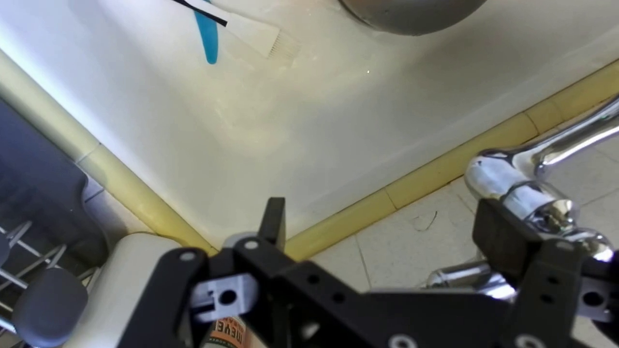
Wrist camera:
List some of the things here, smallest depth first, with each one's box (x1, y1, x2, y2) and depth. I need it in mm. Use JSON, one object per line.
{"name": "chrome faucet", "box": [426, 96, 619, 299], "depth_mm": 184}
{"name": "white plastic container", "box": [63, 233, 180, 348], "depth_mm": 277}
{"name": "dish rack", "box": [0, 99, 111, 348], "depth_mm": 301}
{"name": "white brush", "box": [173, 0, 300, 61], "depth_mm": 431}
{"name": "white sink", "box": [0, 0, 619, 247], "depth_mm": 451}

